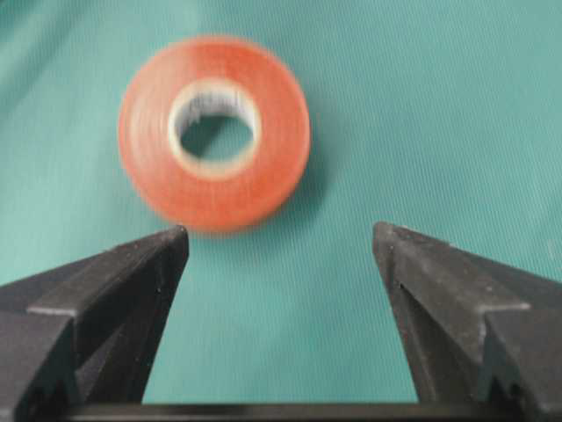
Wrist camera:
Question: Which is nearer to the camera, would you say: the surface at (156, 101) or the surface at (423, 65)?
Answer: the surface at (156, 101)

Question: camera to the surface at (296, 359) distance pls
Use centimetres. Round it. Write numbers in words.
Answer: twenty-two centimetres

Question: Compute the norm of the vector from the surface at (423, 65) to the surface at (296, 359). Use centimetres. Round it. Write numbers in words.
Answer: fourteen centimetres

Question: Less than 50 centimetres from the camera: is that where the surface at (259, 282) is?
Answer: yes

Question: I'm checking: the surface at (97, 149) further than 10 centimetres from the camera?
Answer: yes

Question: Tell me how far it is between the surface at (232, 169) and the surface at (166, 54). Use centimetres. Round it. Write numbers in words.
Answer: five centimetres

